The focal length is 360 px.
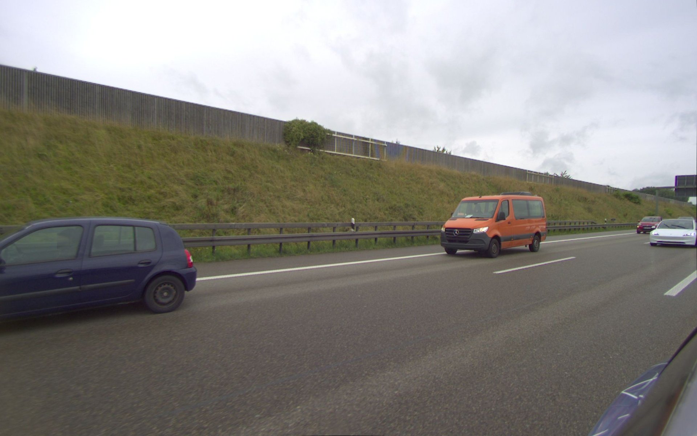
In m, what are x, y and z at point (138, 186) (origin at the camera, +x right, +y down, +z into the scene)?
(-9.69, -1.24, 17.02)

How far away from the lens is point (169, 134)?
21573 mm

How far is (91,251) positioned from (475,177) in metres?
41.6

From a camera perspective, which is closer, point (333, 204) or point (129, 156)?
point (129, 156)

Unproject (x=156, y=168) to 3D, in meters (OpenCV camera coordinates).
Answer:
(-9.68, -2.25, 18.61)

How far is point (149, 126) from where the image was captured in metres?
21.8

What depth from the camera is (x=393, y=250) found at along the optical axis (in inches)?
602

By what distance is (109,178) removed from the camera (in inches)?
650

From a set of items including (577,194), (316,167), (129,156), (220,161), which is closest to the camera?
(129,156)

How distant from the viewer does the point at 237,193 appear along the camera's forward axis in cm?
1977

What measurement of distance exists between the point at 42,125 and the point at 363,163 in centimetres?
2093

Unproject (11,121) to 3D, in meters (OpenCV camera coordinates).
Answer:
(-15.45, -4.14, 16.74)

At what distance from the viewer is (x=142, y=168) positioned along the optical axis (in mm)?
18162

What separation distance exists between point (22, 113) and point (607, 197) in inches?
3331

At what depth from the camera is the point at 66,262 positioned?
468 cm

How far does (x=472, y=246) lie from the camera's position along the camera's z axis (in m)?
12.9

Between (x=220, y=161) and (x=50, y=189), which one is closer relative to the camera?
(x=50, y=189)

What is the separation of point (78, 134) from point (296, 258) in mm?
14060

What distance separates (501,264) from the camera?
10947 millimetres

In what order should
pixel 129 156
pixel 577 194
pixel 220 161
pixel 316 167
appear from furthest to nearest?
pixel 577 194 > pixel 316 167 > pixel 220 161 > pixel 129 156

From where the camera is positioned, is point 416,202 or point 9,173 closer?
point 9,173

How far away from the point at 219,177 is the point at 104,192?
18.8 feet

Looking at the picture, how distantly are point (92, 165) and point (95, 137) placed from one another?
2.48 metres
